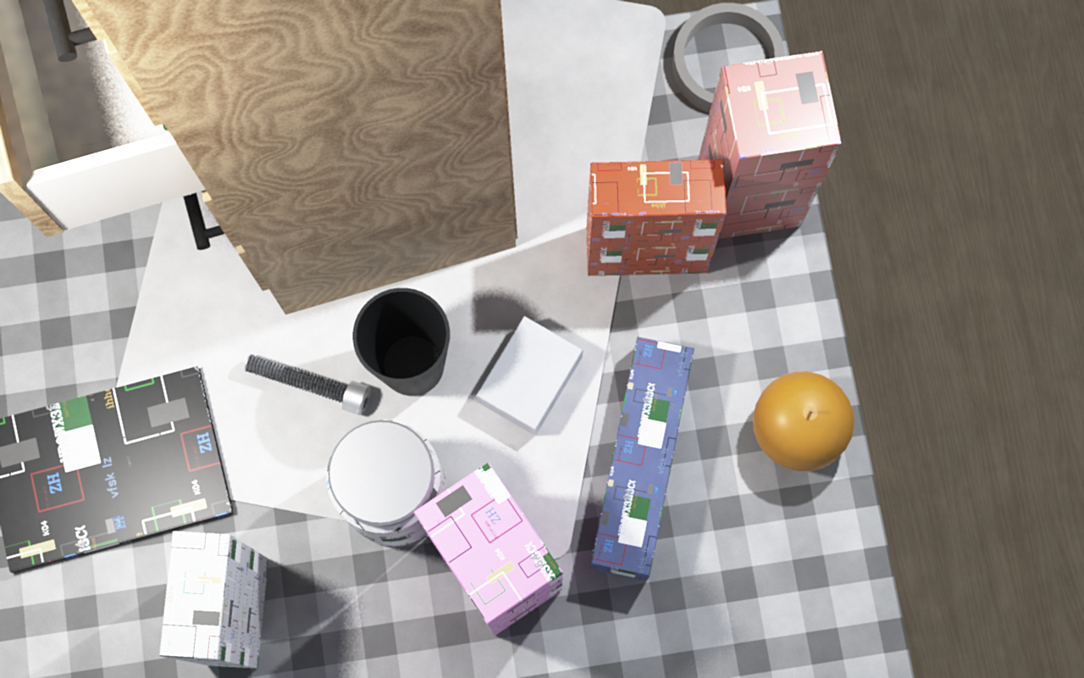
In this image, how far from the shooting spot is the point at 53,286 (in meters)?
1.398

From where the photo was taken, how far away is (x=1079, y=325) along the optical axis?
226.1cm

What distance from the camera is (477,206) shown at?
1267 mm

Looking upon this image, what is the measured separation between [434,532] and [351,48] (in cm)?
39.9

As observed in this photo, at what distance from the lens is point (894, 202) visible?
2302 mm

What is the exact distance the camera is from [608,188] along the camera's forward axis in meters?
1.240

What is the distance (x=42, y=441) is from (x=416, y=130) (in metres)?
0.475

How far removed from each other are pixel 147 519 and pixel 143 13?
0.611 meters

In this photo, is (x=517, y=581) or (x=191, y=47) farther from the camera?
(x=517, y=581)

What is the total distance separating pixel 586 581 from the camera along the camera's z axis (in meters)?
1.340

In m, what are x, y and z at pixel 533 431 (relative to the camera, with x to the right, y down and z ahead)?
(-0.007, 0.074, 1.351)

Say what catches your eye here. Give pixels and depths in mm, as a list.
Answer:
- box (213, 601): 1174 mm

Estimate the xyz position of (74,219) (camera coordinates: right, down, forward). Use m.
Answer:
(-0.308, -0.078, 1.114)

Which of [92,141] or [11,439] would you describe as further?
[11,439]

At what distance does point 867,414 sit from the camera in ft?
7.334

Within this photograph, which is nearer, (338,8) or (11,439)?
(338,8)

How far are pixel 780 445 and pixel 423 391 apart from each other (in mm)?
286

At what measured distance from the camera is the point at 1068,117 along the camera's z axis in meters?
2.328
